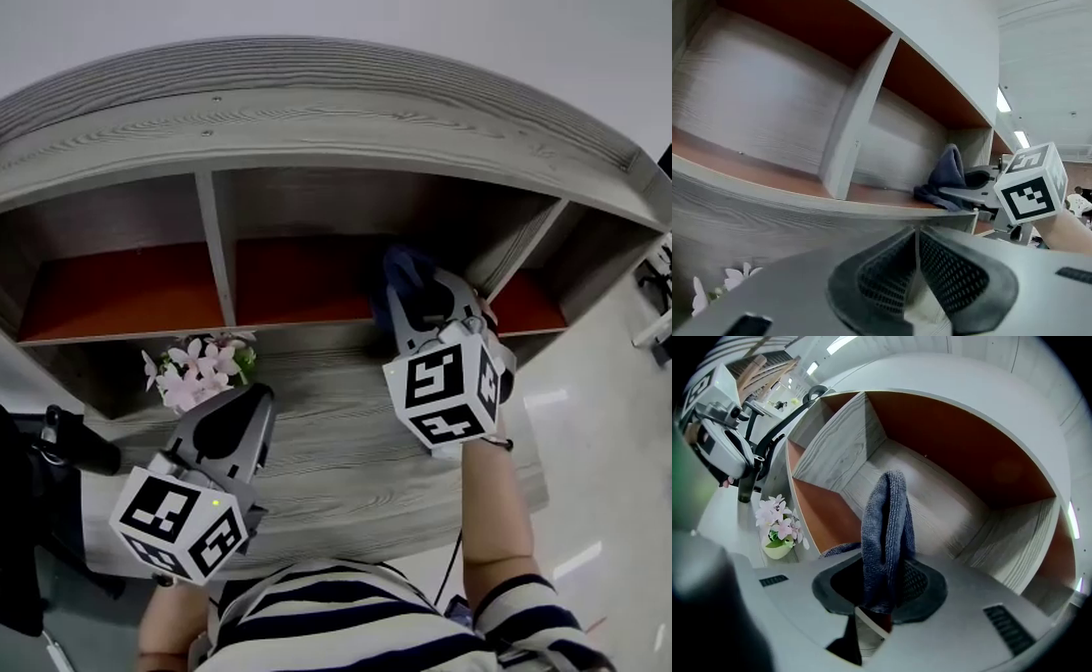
1. If I drew a straight line from the spot at pixel x=980, y=201 to the spot at pixel x=1001, y=124, how long would it be, in m? Roughly is fine. Use a full sentence.
The distance of the spot at pixel x=980, y=201 from the spot at pixel x=1001, y=124 is about 3.87 metres.
2. Along the viewing direction, how far away is the spot at pixel x=1001, y=124, in m? Roughly is fine. Use a full sentence.
Along the camera's viewing axis, the spot at pixel x=1001, y=124 is 2.82 metres out.
3. Report the depth value at the spot at pixel x=980, y=201. (Unit: m) Roughly is fine. Use a full sentence.
The distance between the camera and the spot at pixel x=980, y=201 comes out to 0.19 metres.
4. Depth estimate for the spot at pixel x=862, y=228, please. (Unit: m) Roughly is fine. Use a full sentence.
The spot at pixel x=862, y=228 appears at a camera distance of 0.32 metres.
5. quick q: the spot at pixel x=929, y=95 farther from cam than the spot at pixel x=1009, y=130?
nope
